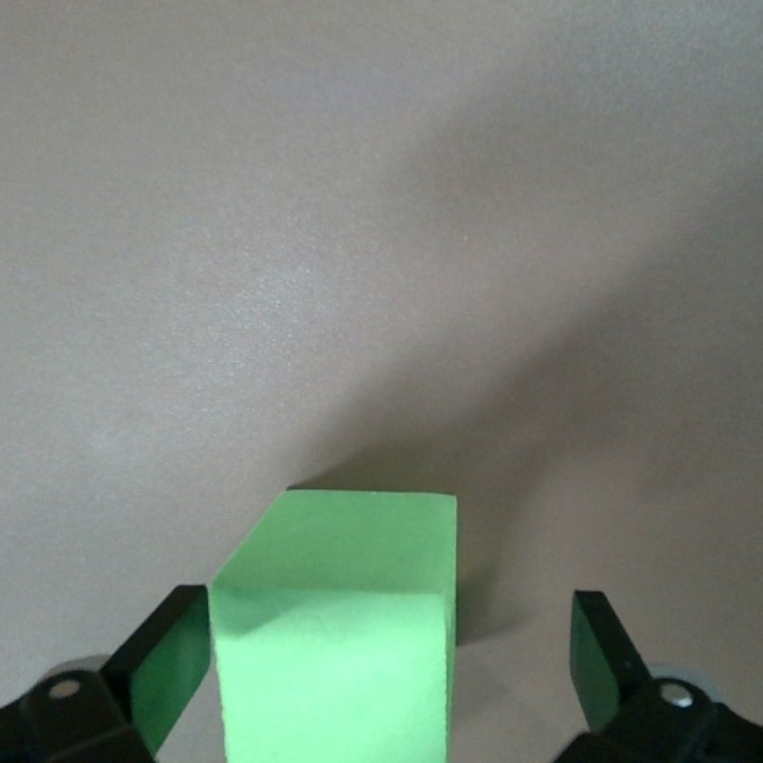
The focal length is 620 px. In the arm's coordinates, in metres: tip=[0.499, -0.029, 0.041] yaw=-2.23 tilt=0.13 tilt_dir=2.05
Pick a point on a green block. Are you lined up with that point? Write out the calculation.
Green block: pixel (334, 603)
Going straight down, the gripper lands at: (390, 621)
Offset right in the picture ≈ -0.013 m
Offset up in the picture ≈ 0.013 m
Picture right, in the arm's axes = (cos(yaw), sin(yaw)) = (cos(-2.23), sin(-2.23)) = (-0.612, -0.790)
Picture up, in the arm's axes = (-sin(yaw), cos(yaw)) = (0.790, -0.612)
Move = offset right · picture right + offset up · picture up = -0.013 · (-0.612, -0.790) + 0.013 · (0.790, -0.612) = (0.018, 0.002) m
Target = tip + move = (0.499, -0.029) + (0.018, 0.002) = (0.517, -0.027) m
Distance to move = √(0.018² + 0.002²) = 0.018 m
Lined up (within 0.02 m)? 0.018 < 0.02, so yes
